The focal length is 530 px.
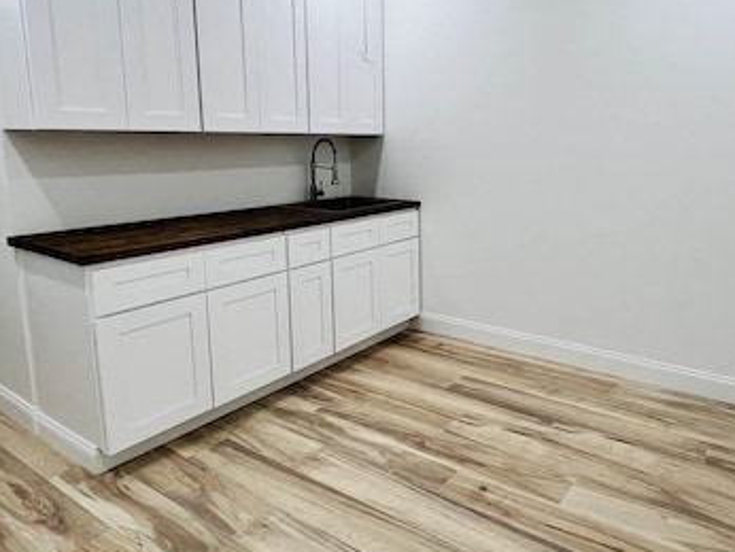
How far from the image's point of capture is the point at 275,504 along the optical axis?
2.16m

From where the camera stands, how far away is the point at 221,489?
89.4 inches

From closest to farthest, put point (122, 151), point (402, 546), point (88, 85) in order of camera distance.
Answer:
point (402, 546) → point (88, 85) → point (122, 151)

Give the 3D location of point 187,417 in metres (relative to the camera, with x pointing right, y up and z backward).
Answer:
(-0.74, -0.60, -2.56)

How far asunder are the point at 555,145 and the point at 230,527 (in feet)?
7.78

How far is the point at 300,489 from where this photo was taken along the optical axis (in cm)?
223

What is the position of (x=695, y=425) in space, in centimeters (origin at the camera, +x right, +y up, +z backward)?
(157, -71, -235)

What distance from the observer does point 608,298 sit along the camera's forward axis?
283 centimetres

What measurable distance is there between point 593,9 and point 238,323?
2427mm

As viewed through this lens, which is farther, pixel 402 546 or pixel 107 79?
pixel 107 79

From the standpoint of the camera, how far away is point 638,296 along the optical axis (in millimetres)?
2711

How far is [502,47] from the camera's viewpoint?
9.68 ft

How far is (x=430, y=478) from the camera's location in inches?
87.0

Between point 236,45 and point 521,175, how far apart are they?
5.62 ft

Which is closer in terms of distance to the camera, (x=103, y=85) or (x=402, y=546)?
(x=402, y=546)

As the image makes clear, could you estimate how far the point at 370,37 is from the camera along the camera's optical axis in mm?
3438

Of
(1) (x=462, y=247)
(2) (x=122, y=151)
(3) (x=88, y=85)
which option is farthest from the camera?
(1) (x=462, y=247)

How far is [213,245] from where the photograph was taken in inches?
99.2

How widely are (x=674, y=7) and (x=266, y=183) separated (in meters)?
2.55

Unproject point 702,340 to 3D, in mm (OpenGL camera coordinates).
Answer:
(1752, -337, -2538)

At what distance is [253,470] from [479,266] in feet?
5.80

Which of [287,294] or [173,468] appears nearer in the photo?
[173,468]

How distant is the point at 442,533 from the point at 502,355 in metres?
1.56
